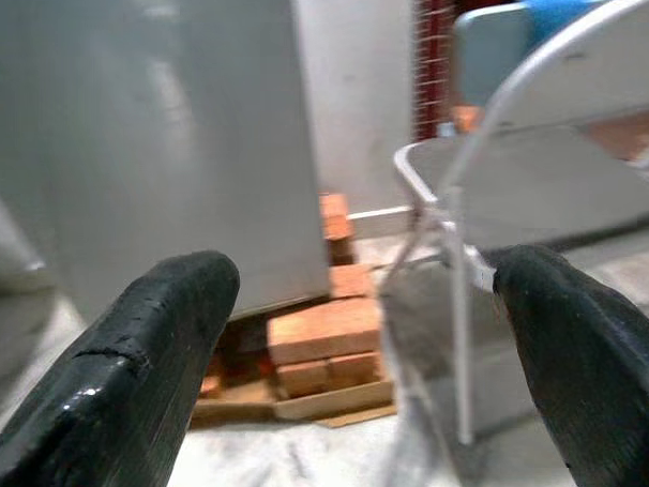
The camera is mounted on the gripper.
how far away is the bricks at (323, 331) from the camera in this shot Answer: 0.790 m.
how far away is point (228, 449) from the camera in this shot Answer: 0.827 m.
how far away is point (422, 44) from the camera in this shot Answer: 0.932 m.
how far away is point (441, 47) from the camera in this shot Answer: 0.938 m.
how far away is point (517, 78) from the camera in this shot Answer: 0.392 m.
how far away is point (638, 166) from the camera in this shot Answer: 0.752 m.
